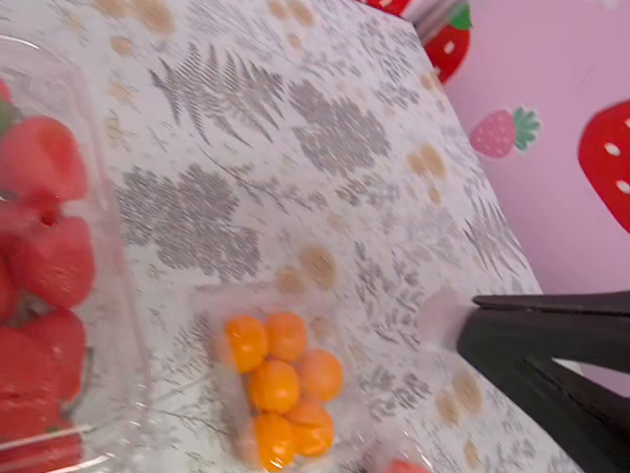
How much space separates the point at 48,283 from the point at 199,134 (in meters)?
0.207

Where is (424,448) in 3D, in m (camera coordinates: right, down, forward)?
(0.079, 0.152, 0.417)

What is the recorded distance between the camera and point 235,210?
38.6cm

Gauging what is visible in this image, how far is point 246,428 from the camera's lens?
0.294m

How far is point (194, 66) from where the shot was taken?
425mm

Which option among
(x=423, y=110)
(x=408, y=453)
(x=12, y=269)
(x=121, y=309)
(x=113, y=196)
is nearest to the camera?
(x=12, y=269)

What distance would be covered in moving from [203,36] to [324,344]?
10.48 inches

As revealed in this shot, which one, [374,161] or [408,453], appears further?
[374,161]

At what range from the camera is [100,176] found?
12.47 inches

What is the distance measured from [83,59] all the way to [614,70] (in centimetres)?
61.4

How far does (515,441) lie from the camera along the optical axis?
1.651 feet

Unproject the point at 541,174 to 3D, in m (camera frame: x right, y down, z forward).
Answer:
(0.283, -0.074, 0.742)

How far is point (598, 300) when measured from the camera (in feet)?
0.485

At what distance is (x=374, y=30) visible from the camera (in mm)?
692

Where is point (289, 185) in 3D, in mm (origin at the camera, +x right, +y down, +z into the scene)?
(-26, -39, 443)

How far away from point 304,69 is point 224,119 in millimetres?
149

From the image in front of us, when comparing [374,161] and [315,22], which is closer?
[374,161]

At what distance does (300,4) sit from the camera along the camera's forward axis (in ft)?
1.953

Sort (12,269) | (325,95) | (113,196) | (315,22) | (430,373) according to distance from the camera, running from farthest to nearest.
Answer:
(315,22) > (325,95) > (430,373) > (113,196) > (12,269)

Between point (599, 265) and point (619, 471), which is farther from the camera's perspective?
point (599, 265)

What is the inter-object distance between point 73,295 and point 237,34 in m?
0.333

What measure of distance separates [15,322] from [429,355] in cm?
35.5

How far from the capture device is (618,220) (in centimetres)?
68.7
